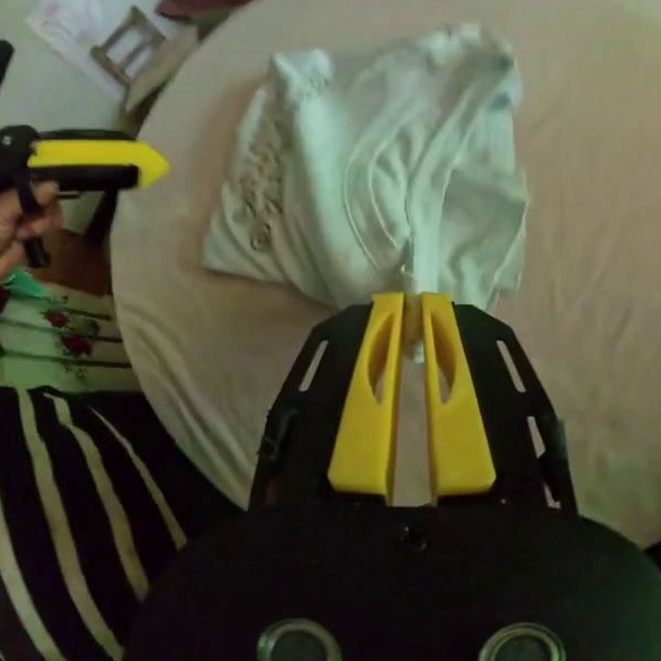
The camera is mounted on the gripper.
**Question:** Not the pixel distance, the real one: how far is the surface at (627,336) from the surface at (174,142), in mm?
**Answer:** 751 mm.

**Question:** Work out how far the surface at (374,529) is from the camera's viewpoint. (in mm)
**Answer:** 50 mm.

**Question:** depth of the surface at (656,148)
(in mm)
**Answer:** 185 mm.

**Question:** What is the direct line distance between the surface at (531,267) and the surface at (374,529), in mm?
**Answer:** 284 mm.

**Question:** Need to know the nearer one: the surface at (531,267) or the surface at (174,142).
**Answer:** The surface at (531,267).

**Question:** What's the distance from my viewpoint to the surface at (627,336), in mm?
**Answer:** 202 mm.

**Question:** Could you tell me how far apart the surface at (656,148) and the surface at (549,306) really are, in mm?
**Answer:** 265 mm.

